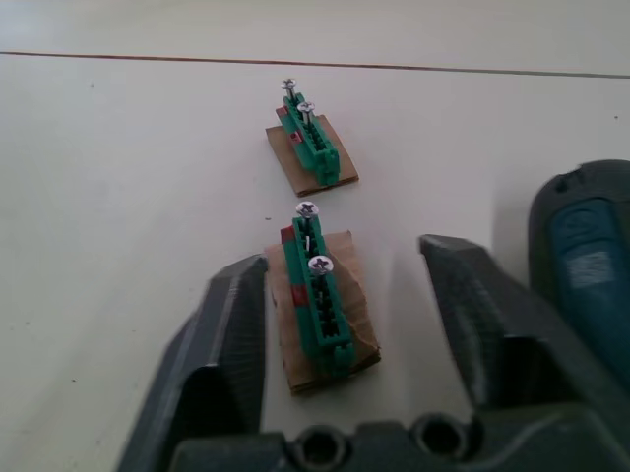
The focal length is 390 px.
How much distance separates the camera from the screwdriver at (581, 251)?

It's about 9.2 centimeters away.

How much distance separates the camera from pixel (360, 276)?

It's about 11.4 centimeters away.

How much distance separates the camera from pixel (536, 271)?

It's about 10.3 centimeters away.

